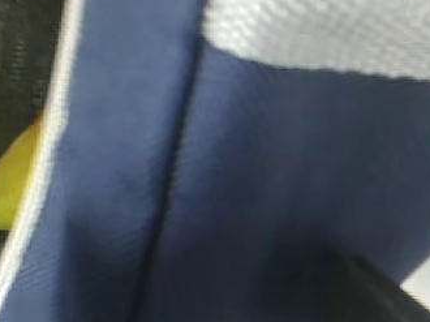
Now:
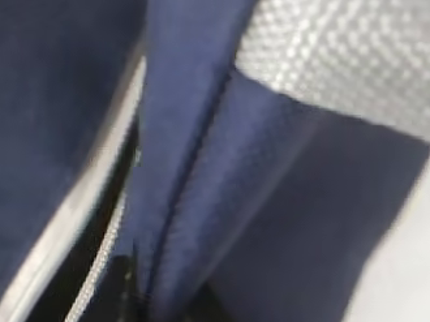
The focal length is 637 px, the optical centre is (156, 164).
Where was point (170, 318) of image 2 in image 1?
on the gripper
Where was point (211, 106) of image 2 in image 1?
moved
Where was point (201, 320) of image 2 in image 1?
on the gripper
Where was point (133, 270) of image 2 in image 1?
on the gripper
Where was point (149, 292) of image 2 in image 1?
on the gripper
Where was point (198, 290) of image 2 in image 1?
on the gripper
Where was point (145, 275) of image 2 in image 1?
on the gripper
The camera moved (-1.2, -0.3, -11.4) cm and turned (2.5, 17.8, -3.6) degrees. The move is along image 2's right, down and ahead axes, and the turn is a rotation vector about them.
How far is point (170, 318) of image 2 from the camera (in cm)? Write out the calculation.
In image 1: it moves with the camera, so can't triangulate
Depth by eye ≈ 9.4 cm
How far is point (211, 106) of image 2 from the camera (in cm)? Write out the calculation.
In image 1: it moved, so can't triangulate
Depth by eye ≈ 9.1 cm
